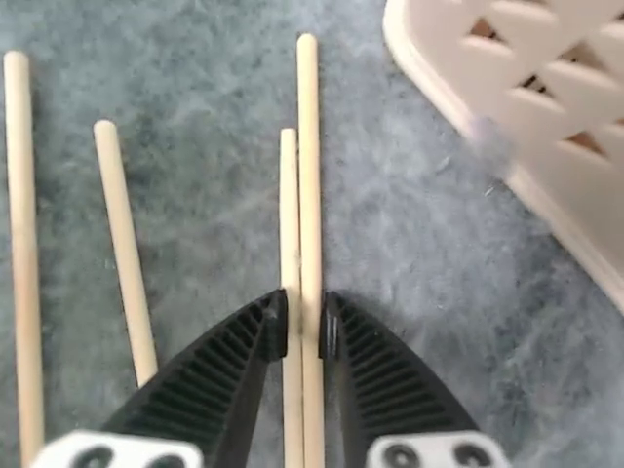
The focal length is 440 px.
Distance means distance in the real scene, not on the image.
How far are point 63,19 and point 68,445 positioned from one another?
0.114 m

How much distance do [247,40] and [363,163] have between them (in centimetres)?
4.9

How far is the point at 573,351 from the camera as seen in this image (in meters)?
0.131

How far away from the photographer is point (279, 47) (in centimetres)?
12.9

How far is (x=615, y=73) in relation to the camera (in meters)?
0.081

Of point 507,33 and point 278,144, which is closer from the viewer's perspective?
point 507,33

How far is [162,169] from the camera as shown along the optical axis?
0.419 feet

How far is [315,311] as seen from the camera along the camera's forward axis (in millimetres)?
127

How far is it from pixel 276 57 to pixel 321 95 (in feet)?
0.056

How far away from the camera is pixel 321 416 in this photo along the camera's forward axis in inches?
4.98

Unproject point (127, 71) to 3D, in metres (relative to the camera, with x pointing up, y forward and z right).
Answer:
(0.045, 0.127, -0.051)

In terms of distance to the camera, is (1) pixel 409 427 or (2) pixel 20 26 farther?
(2) pixel 20 26

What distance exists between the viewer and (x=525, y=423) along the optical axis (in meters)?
0.131

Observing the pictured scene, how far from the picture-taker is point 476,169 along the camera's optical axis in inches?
5.09

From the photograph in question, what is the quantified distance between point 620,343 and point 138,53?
16.5 cm

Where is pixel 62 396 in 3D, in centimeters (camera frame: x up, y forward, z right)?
(-4.7, 12.5, -6.9)

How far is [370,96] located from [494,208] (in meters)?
0.049

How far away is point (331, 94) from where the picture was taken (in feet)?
0.423

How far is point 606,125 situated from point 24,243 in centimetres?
14.6

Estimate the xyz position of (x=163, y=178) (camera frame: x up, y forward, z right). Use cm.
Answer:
(1.5, 12.8, -4.1)

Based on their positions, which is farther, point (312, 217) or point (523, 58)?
point (312, 217)
